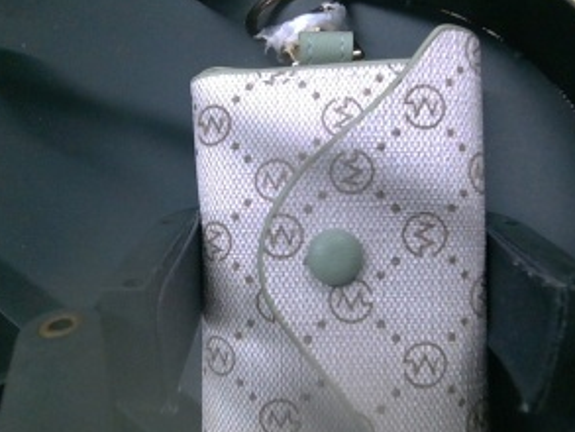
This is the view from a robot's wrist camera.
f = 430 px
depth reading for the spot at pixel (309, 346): 3.3 inches.
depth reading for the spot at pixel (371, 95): 3.1 inches.
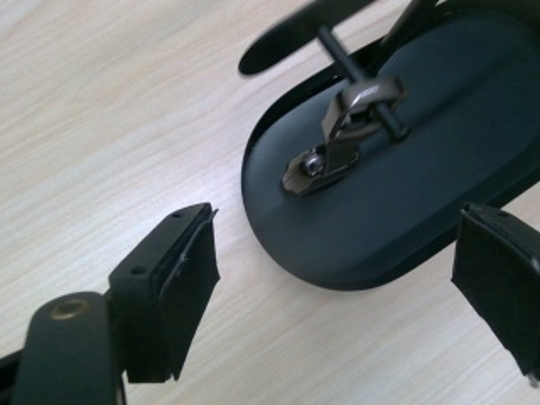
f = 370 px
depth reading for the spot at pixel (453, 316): 10.8 inches.
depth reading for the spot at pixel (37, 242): 10.8 inches.
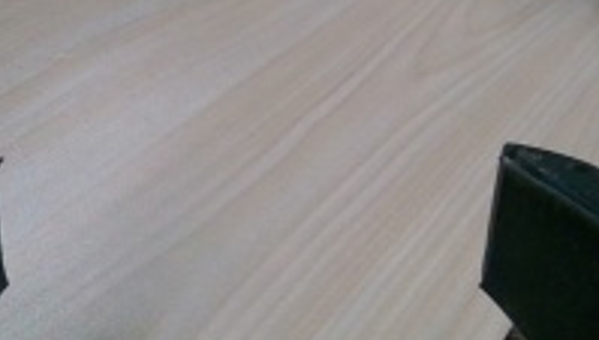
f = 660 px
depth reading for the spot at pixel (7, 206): 6.2 inches.
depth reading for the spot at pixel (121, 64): 7.7 inches.
